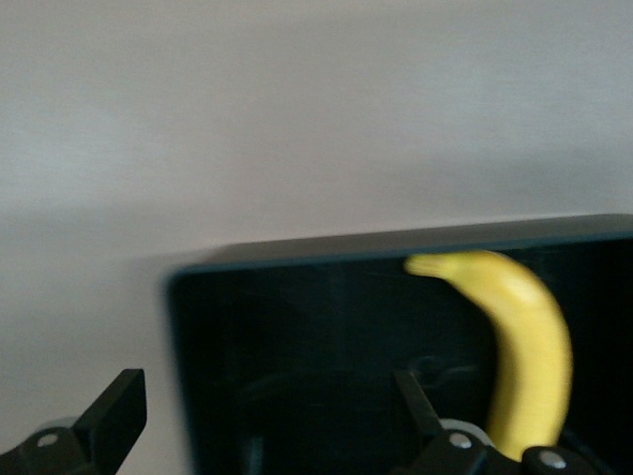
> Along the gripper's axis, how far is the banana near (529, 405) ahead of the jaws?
Close to 10.8 cm.
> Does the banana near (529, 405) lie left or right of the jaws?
Pretty sure it's right.
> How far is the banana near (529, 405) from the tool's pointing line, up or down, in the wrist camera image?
About 6.2 cm down.
